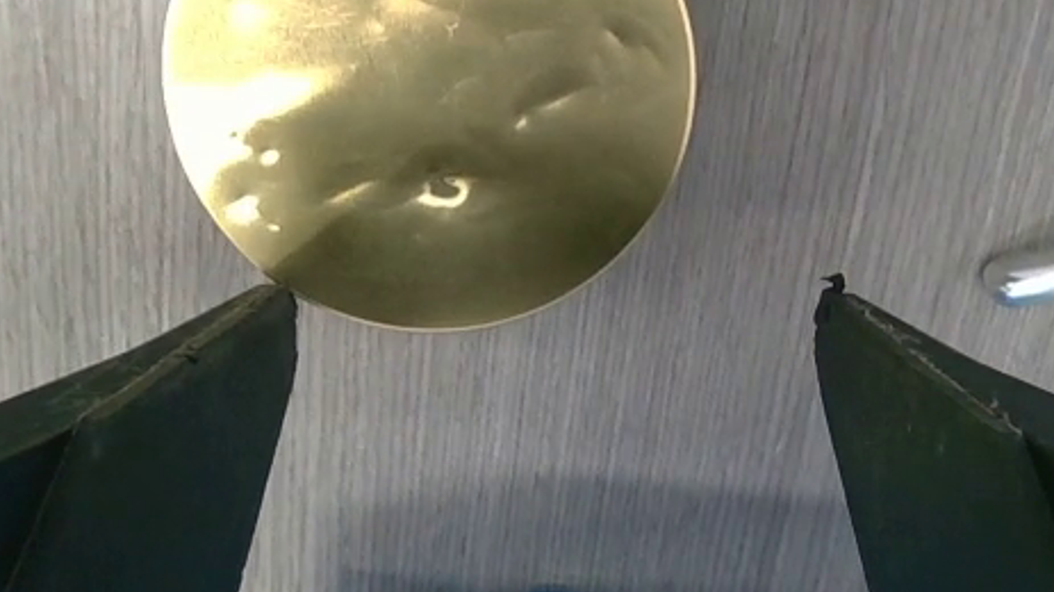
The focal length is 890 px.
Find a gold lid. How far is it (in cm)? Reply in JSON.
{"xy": [431, 62], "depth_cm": 13.4}
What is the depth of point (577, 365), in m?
0.227
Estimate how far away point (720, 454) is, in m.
0.240
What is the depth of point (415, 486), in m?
0.232
